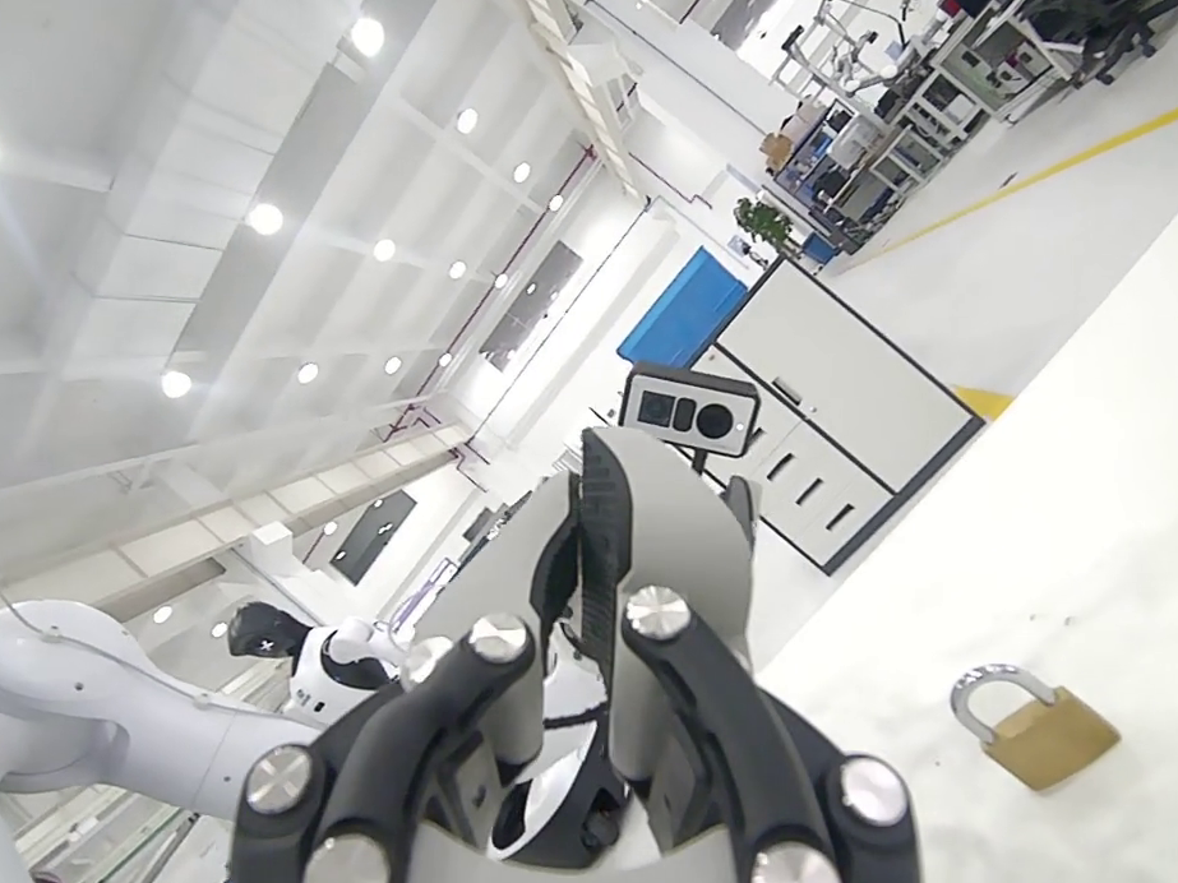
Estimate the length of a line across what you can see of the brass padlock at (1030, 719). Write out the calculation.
Physical size ≈ 4.2 cm
Edges: (997, 763), (1055, 687)
Size in pixels = √((1055 - 997)² + (763 - 687)²) = 96 px
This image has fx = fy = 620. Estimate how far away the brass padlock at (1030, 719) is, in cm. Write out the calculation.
Depth = focal length × physical size / size in pixels = 620 × 4.2 / 96 = 27.1 cm
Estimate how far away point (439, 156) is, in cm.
467.8
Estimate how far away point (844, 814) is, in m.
0.067
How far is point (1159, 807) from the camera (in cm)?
21.2
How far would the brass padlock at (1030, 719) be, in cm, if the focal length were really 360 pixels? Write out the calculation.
Depth = focal length × physical size / size in pixels = 360 × 4.2 / 96 = 15.8 cm
